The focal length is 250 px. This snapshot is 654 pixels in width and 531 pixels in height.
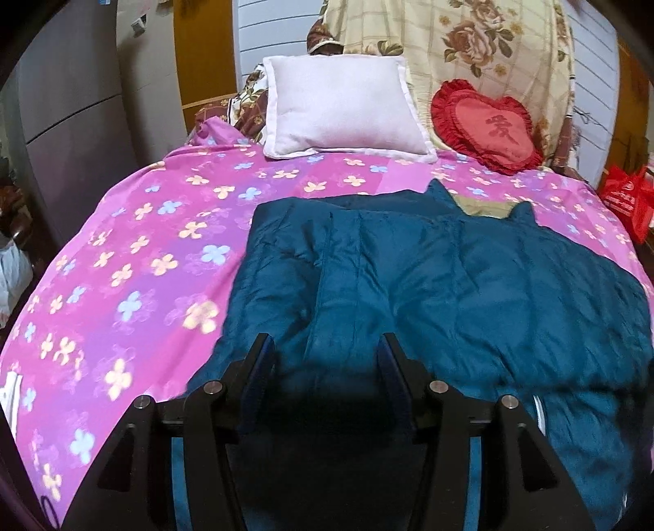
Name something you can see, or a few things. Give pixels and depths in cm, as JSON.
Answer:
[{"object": "pink floral bedspread", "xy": [135, 262], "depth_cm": 26.8}, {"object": "white pillow", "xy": [343, 106], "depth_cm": 48.7}, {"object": "teal jacket", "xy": [429, 278], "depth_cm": 15.8}]

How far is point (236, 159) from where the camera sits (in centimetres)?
51.1

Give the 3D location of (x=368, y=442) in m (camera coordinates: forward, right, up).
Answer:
(0.109, 0.022, -0.088)

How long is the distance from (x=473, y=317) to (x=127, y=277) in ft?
1.20

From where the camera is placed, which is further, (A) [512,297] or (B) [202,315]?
(B) [202,315]

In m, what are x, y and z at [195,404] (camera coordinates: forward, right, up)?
(0.064, -0.042, -0.041)

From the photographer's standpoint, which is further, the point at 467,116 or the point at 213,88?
the point at 213,88

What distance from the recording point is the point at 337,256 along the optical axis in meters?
0.18

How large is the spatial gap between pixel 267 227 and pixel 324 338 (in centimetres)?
11.7

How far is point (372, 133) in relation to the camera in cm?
50.5

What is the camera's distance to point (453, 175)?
0.45m

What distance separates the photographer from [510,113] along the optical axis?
569 millimetres

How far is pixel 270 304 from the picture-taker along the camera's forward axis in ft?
0.53

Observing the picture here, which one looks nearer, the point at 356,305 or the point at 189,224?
the point at 356,305

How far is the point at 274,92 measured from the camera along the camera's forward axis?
513mm

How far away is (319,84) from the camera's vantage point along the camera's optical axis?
48.8 cm

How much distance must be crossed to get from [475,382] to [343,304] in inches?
3.76

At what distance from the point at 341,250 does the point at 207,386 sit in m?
0.14
